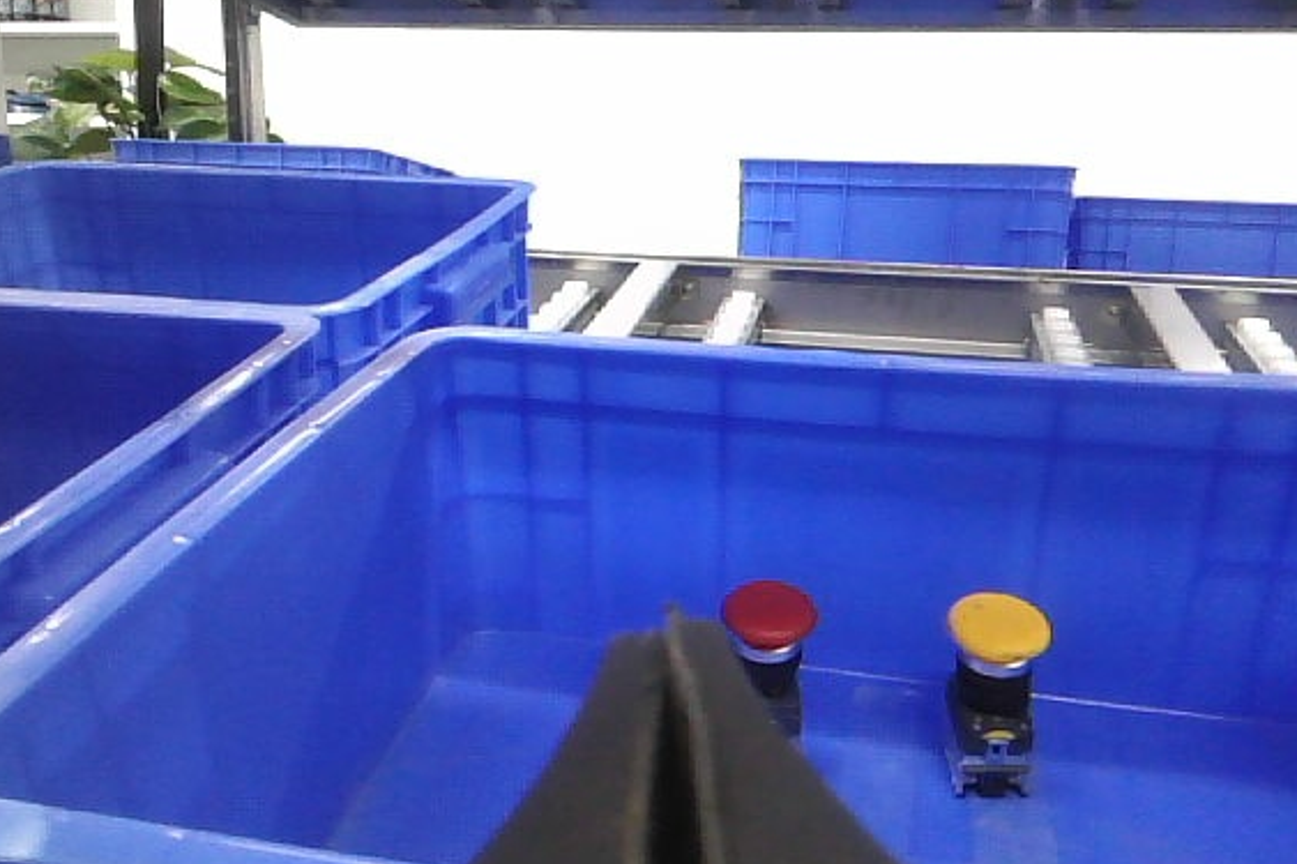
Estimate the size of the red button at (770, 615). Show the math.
Actual span ≈ 3.8 cm
Edges: (722, 615), (816, 615)
Apparent span = 816 − 722 = 94 px
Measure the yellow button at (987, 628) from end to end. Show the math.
Actual span ≈ 3.9 cm
Edges: (950, 628), (1051, 628)
Apparent span = 1051 − 950 = 101 px
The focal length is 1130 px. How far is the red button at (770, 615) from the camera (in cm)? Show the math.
Distance = focal length × actual span ÷ apparent span = 1130 × 3.8 ÷ 94 = 45.7 cm
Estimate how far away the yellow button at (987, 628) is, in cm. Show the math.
Distance = focal length × actual span ÷ apparent span = 1130 × 3.9 ÷ 101 = 43.6 cm
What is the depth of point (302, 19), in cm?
188.0
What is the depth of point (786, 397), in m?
0.49
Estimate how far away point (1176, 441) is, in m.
0.46
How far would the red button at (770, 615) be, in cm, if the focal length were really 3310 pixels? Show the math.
Distance = focal length × actual span ÷ apparent span = 3310 × 3.8 ÷ 94 = 133.8 cm
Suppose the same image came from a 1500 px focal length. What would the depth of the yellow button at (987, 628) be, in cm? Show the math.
Distance = focal length × actual span ÷ apparent span = 1500 × 3.9 ÷ 101 = 57.9 cm
